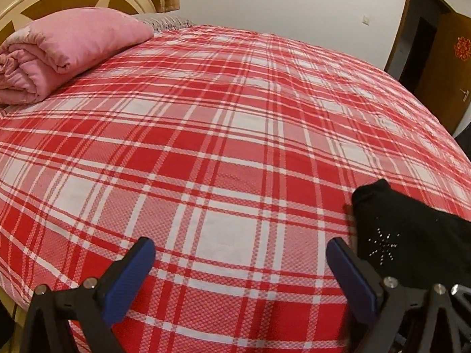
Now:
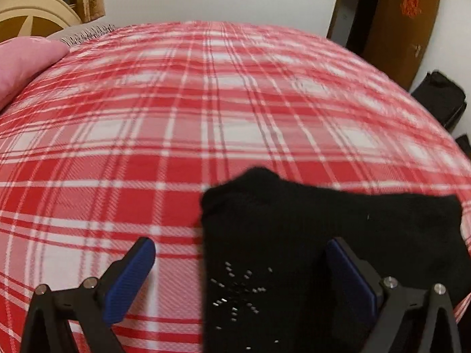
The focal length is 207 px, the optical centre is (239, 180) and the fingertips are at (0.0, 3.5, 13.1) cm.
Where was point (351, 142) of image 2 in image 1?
[419, 175]
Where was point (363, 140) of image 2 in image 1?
[426, 176]
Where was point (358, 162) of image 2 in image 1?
[424, 191]
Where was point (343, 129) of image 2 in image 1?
[414, 165]
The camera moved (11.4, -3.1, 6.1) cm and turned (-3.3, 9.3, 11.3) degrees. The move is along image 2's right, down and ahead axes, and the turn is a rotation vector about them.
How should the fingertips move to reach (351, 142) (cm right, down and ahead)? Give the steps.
In image 1: (419, 175)
Lens distortion: too large to triangulate
Estimated depth ~ 25.4 cm
Right of the camera ~ 15.7 cm
Down from the camera ~ -5.4 cm
Offset = (right, down, depth) - fingertips = (15.7, -5.4, 25.4) - (0.0, 3.5, 13.1) = (15.7, -8.9, 12.3) cm
Would closing now pinch that exact spot? no
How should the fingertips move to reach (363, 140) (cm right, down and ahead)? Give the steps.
In image 1: (426, 176)
Lens distortion: too large to triangulate
Estimated depth ~ 26.3 cm
Right of the camera ~ 18.5 cm
Down from the camera ~ -6.0 cm
Offset = (right, down, depth) - fingertips = (18.5, -6.0, 26.3) - (0.0, 3.5, 13.1) = (18.5, -9.5, 13.2) cm
Would closing now pinch that exact spot? no
